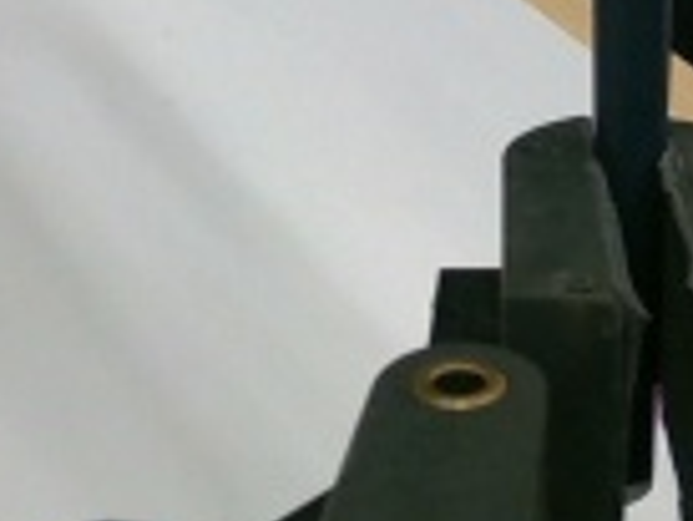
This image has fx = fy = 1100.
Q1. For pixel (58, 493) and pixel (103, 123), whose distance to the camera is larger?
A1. pixel (103, 123)

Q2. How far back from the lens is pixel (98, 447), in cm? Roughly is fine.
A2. about 27 centimetres

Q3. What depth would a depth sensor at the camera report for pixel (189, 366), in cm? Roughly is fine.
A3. about 30 centimetres

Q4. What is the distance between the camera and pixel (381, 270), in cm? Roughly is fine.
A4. about 35 centimetres

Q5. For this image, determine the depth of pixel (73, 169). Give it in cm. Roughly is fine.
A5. about 35 centimetres

